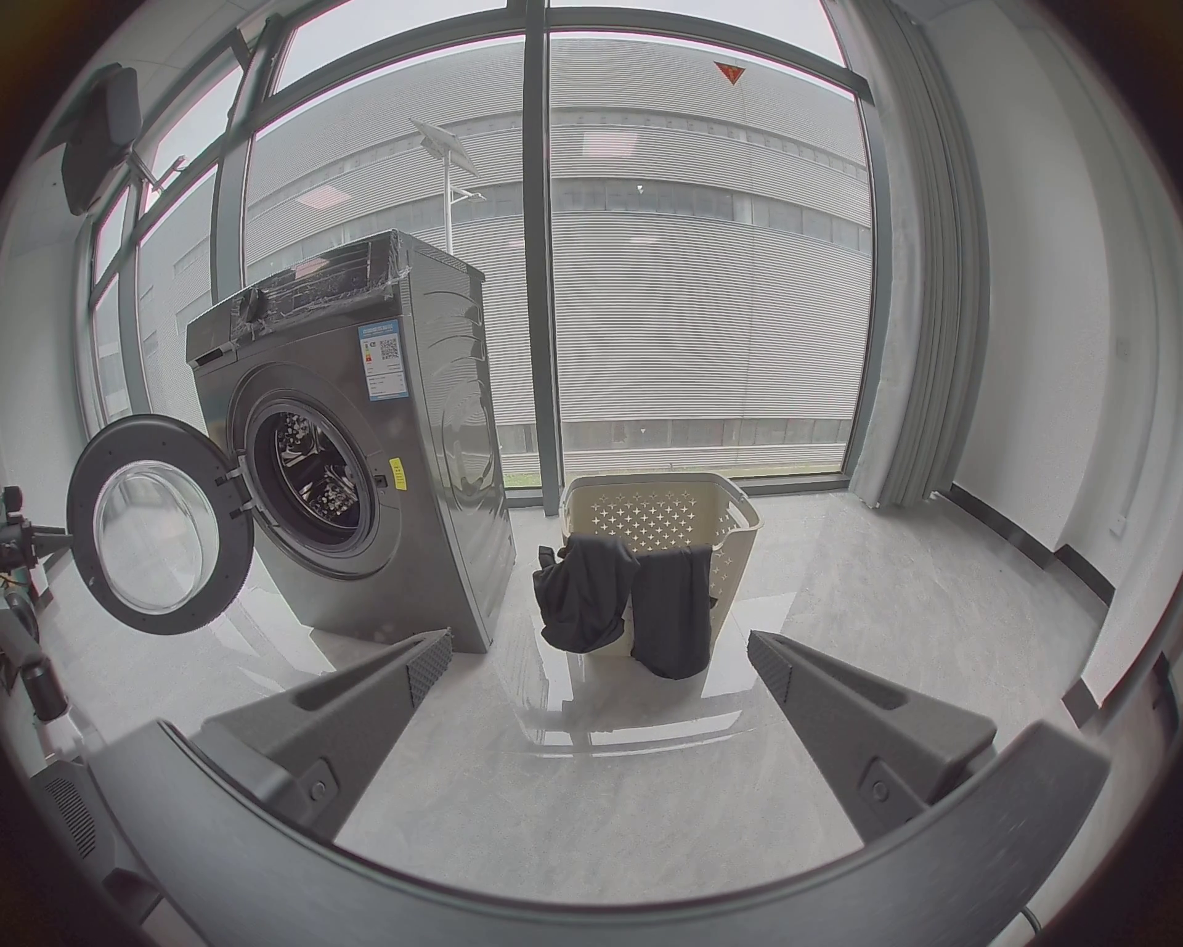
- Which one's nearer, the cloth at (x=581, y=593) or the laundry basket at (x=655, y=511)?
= cloth
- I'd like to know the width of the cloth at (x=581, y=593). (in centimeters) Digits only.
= 16.3
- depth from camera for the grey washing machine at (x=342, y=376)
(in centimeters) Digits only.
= 39.2
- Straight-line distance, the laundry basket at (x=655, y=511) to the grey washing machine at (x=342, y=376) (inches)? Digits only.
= 27.3
